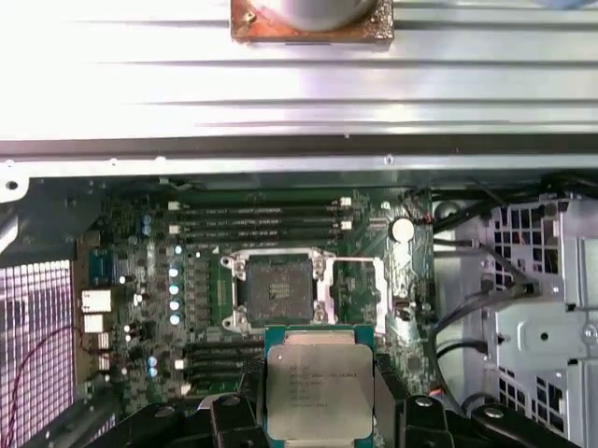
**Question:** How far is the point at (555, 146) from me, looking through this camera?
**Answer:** approximately 19.4cm

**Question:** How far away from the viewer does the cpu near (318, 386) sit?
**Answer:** approximately 14.8cm

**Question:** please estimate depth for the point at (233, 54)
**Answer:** approximately 35.8cm

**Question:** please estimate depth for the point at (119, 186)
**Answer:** approximately 28.5cm

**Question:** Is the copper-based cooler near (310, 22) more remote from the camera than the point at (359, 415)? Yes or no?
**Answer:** yes

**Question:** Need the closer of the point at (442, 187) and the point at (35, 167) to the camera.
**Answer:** the point at (35, 167)

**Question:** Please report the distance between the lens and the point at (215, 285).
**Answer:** approximately 33.0cm

